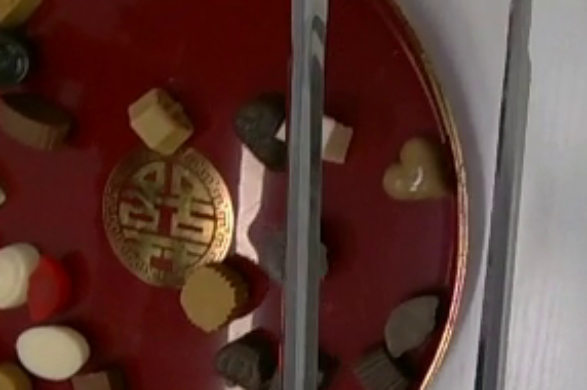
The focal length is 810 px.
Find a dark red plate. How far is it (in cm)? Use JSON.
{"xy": [187, 21], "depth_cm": 36.1}
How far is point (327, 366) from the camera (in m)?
0.376
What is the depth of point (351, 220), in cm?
36.0
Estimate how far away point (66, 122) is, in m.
0.377
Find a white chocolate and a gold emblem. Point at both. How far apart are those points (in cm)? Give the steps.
White chocolate: pixel (52, 349), depth ≈ 39.9 cm
Gold emblem: pixel (169, 214), depth ≈ 38.3 cm
Gap in the image plane ≈ 9.1 cm
Depth gap = 39.9 - 38.3 = 1.6 cm
Distance = √(gap in the image plane² + depth gap²) = √(9.1² + 1.6²) = 9.2 cm
